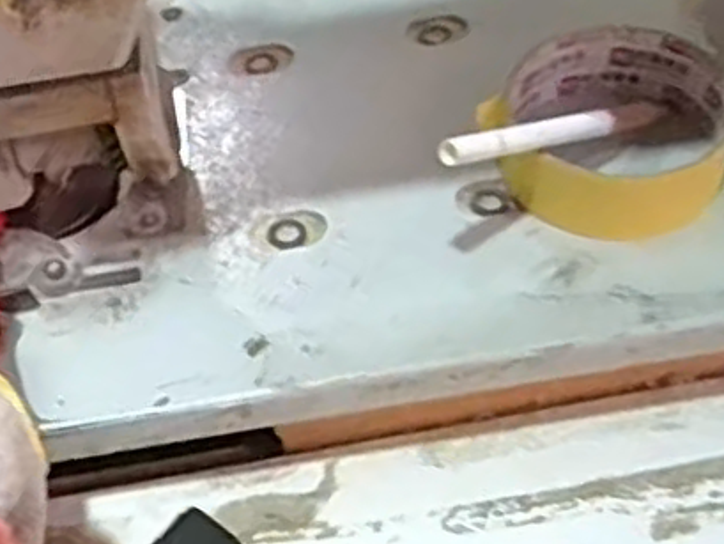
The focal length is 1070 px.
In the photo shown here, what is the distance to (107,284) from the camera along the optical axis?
0.377m

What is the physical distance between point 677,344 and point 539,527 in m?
0.077

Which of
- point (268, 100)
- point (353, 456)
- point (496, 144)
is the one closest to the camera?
point (496, 144)

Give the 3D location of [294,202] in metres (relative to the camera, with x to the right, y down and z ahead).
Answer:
(-0.025, -0.026, 0.402)

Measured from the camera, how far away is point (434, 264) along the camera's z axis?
0.376 meters

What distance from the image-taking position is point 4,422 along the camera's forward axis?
27.1 centimetres

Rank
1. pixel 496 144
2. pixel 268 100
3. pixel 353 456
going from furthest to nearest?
pixel 268 100 > pixel 353 456 > pixel 496 144

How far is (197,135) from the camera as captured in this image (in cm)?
42.2

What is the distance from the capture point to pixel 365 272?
37.5 centimetres

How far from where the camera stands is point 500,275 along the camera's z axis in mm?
371

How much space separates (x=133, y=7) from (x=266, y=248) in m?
0.111

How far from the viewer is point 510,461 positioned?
384mm

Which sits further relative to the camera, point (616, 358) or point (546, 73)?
point (546, 73)

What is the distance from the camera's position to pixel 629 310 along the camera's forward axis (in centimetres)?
35.8

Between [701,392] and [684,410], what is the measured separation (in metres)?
0.011

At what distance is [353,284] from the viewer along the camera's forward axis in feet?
1.221

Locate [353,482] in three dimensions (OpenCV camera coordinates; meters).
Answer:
(-0.003, 0.075, 0.380)

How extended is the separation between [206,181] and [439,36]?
0.413 ft

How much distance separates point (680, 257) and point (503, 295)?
62mm

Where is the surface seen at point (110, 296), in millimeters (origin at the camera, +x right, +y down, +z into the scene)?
(-89, 9, 373)

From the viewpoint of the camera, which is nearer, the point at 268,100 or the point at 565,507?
the point at 565,507

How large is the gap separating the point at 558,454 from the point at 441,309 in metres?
0.072

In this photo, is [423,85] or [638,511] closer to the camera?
[638,511]
